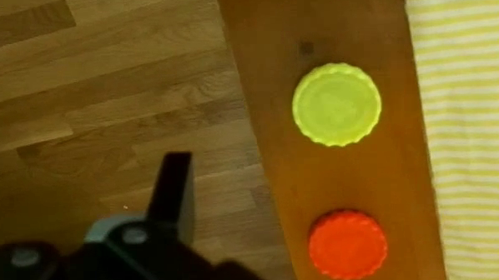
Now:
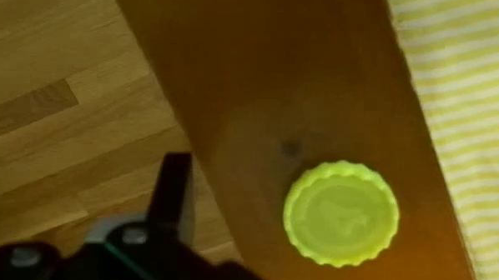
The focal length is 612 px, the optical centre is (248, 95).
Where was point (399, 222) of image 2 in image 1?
[380, 115]
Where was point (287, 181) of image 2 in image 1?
[299, 74]
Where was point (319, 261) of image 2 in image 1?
[314, 139]
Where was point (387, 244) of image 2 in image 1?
[369, 131]
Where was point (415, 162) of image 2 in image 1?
[398, 70]
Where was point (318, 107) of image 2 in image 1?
[331, 17]
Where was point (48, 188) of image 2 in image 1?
[37, 104]
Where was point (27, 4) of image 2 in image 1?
out of view
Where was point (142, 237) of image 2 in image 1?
on the gripper
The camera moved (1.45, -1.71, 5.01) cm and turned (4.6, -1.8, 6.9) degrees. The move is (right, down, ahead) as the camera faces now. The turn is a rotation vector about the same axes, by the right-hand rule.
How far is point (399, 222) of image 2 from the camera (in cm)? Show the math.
In image 1: (380, 115)
Lens distortion: small
Corrected for the turn = (380, 115) rotated by (-4.6, 1.8, -6.9) degrees = (405, 147)
Shift in y = 147 − 222 = -75 px
Pixels from centre = 147 − 95 = 52 px
Depth = (focal length × move down − pixels from centre × move ahead) ÷ shift = (612 × (-1.71) − 52 × 5.01) ÷ (-75) = (-1046.52 − 260.52) ÷ (-75) = -1307.04 ÷ (-75) = 17.4 cm
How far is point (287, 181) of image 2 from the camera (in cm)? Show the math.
In image 1: (299, 74)
Lens distortion: small
Corrected for the turn = (299, 74) rotated by (-4.6, 1.8, -6.9) degrees = (318, 116)
Shift in y = 116 − 181 = -65 px
Pixels from centre = 116 − 95 = 21 px
Depth = (focal length × move down − pixels from centre × move ahead) ÷ shift = (612 × (-1.71) − 21 × 5.01) ÷ (-65) = (-1046.52 − 105.21) ÷ (-65) = -1151.73 ÷ (-65) = 17.7 cm
